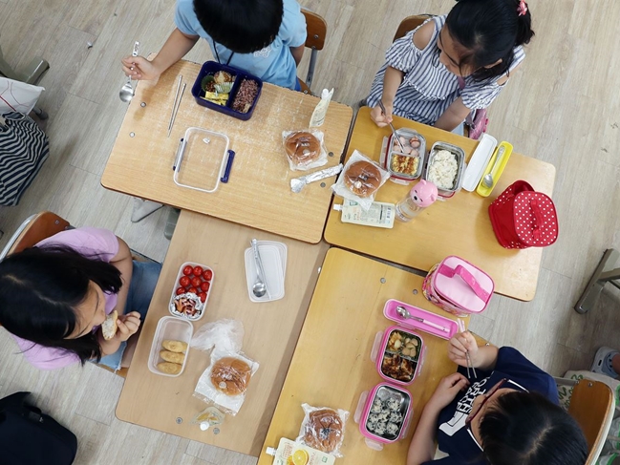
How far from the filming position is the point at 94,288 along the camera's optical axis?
1.15 m

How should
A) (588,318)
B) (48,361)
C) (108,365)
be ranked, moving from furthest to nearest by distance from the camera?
1. (588,318)
2. (108,365)
3. (48,361)

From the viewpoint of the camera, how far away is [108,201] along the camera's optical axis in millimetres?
2138

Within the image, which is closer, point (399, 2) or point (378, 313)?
point (378, 313)

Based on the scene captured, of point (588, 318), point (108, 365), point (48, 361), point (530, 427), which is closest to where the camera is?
point (530, 427)

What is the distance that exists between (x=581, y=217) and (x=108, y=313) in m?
2.47

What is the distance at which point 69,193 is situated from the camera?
214cm

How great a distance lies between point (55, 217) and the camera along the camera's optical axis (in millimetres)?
1318

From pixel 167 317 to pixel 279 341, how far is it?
0.38m

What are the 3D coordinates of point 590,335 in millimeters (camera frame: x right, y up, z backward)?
(1533, -563, -2191)

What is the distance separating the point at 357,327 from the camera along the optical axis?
4.48 feet

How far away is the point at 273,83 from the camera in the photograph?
166 cm

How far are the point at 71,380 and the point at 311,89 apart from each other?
2.00m

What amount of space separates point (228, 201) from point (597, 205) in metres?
2.18

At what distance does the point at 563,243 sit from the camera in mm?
2272

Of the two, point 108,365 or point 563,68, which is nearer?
point 108,365

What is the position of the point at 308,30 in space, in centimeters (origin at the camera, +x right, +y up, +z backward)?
(-1, 80, -159)

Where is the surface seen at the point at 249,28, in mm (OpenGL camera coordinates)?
(-174, 590, -1153)

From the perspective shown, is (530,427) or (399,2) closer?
(530,427)

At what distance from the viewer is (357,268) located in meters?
1.40

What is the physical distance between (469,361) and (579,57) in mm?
2262

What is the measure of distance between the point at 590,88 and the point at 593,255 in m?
1.05

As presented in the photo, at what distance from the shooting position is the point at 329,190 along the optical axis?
1420 millimetres
